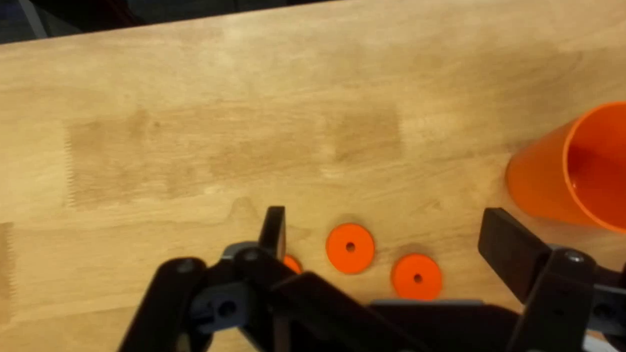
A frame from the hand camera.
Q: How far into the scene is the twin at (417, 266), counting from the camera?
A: Somewhere near 28 centimeters.
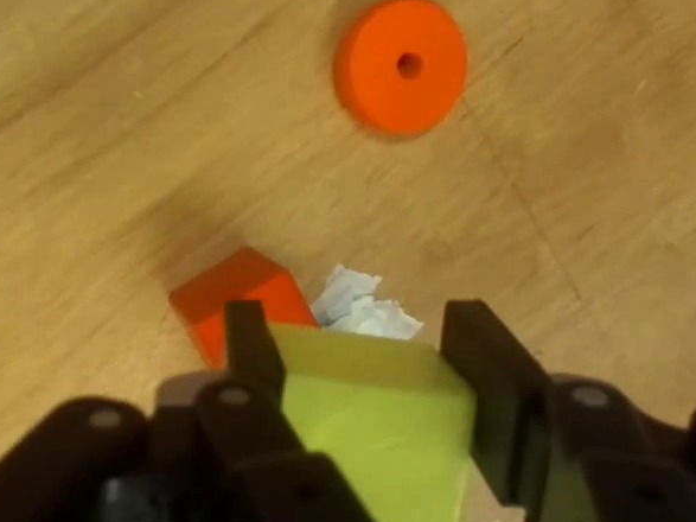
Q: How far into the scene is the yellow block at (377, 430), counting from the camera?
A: Somewhere near 15 centimeters.
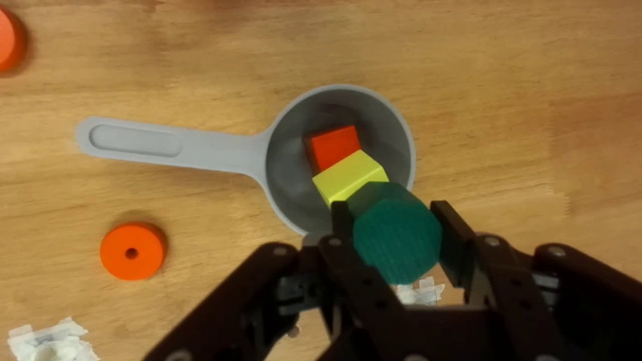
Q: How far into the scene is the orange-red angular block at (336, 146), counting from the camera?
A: Somewhere near 22 centimeters.
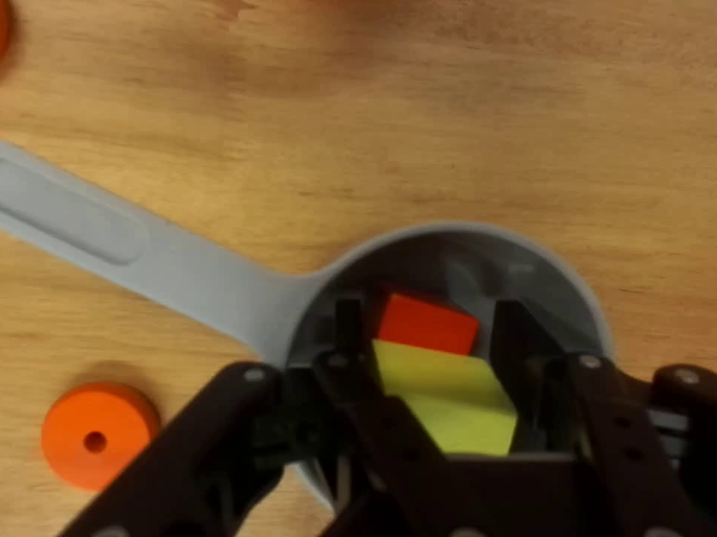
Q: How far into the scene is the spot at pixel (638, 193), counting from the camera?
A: Somewhere near 20 centimeters.
